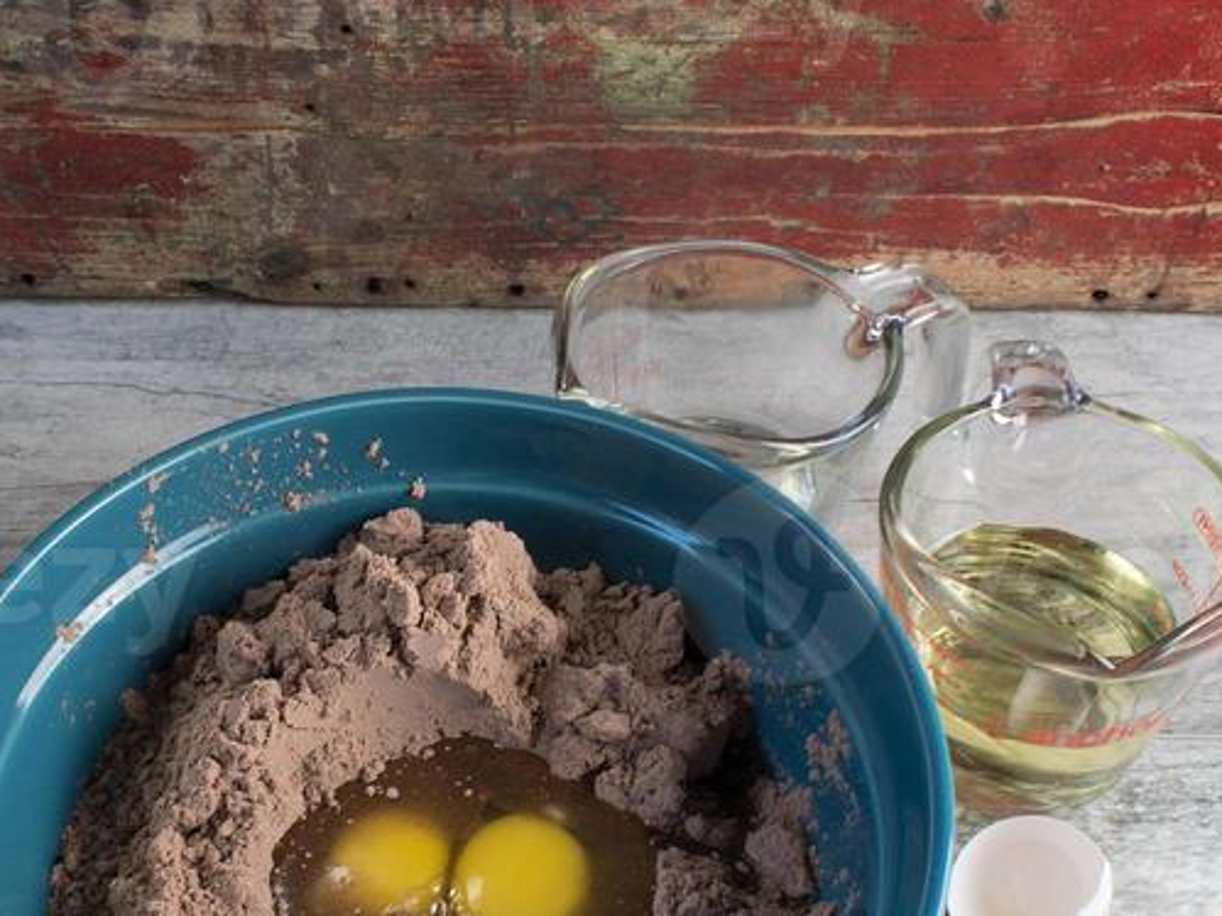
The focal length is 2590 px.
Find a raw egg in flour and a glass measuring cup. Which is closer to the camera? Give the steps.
Raw egg in flour: at (464, 897), depth ≈ 57.7 cm
Glass measuring cup: at (1061, 576), depth ≈ 65.7 cm
Comparison: 57.7 < 65.7
Closer to the camera: raw egg in flour
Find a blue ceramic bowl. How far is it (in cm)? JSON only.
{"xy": [282, 515], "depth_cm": 61.8}
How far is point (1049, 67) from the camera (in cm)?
71.1
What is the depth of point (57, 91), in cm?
71.8
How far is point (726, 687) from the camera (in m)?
0.60
